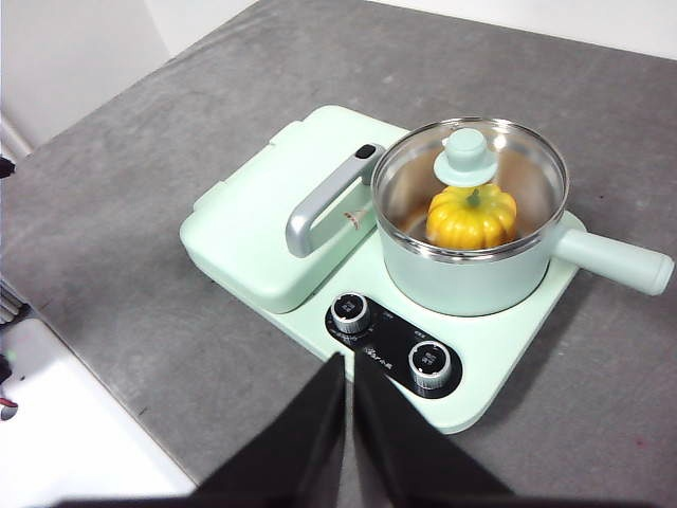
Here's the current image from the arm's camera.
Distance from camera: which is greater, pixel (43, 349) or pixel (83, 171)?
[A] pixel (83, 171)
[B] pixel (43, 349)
A
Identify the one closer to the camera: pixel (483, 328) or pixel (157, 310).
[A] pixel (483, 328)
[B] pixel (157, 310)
A
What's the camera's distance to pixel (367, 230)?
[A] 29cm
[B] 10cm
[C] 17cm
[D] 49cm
D
